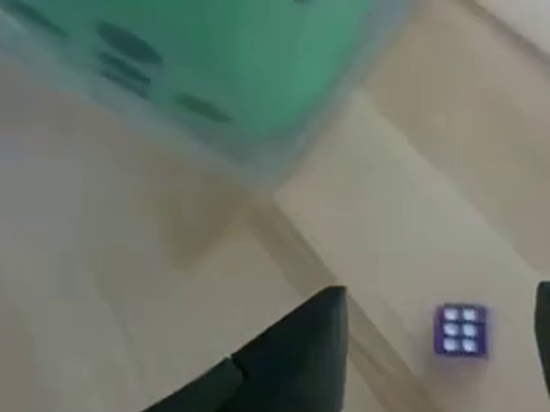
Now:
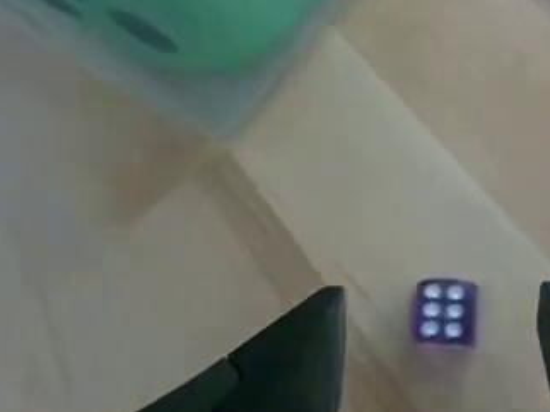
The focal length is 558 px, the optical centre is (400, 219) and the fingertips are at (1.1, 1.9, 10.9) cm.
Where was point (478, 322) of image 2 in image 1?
[490, 338]
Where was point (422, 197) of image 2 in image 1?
[439, 233]
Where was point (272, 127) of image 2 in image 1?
[310, 179]
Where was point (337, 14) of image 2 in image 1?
[361, 76]
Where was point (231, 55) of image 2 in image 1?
[273, 121]
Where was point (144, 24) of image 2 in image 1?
[203, 103]
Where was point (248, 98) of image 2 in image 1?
[288, 155]
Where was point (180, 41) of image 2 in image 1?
[232, 114]
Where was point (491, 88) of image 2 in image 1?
[492, 137]
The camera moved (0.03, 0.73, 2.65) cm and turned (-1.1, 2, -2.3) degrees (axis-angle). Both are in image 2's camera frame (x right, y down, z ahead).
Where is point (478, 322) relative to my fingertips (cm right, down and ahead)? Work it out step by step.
Match in image 1: (490, 338)
Lens distortion: small
Corrected for the turn = (490, 338) rotated by (1.1, -2, 2.3) degrees = (465, 329)
Shift in x = 465 - 478 = -13 px
Pixels from centre = 465 - 400 = 65 px
Depth = (focal length × move right - pixels from centre × move ahead) / shift = (558 × 0.03 - 65 × 2.65) / (-13) = (16.74 - 172.25) / (-13) = -155.51 / (-13) = 12.0 cm
Right of the camera = (x - centre x) × depth / focal length = (478 - 400) × 12.0 / 558 = 1.7 cm
Down from the camera = (y - centre y) × depth / focal length = (322 - 219) × 12.0 / 558 = 2.2 cm
From the fingertips = (right, down, depth) - fingertips = (1.7, 2.2, 12.0) - (1.1, 1.9, 10.9) = (0.6, 0.3, 1.1) cm
Would the fingertips close on that exact spot? maybe
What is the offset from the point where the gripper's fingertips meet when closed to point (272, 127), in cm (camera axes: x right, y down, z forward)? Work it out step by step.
Match in image 1: (310, 179)
Lens distortion: small
Corrected for the turn = (310, 179) rotated by (1.1, -2, 2.3) degrees = (292, 164)
Shift in y = 164 - 127 = 37 px
Pixels from centre = 164 - 219 = -55 px
Depth = (focal length × move down - pixels from centre × move ahead) / shift = (558 × 0.73 - (-55) × 2.65) / 37 = (407.34 - (-145.75)) / 37 = 553.09 / 37 = 14.9 cm
Right of the camera = (x - centre x) × depth / focal length = (272 - 400) × 14.9 / 558 = -3.4 cm
Down from the camera = (y - centre y) × depth / focal length = (127 - 219) × 14.9 / 558 = -2.5 cm
From the fingertips = (right, down, depth) - fingertips = (-3.4, -2.5, 14.9) - (1.1, 1.9, 10.9) = (-4.5, -4.4, 4.0) cm
Would the fingertips close on that exact spot? no
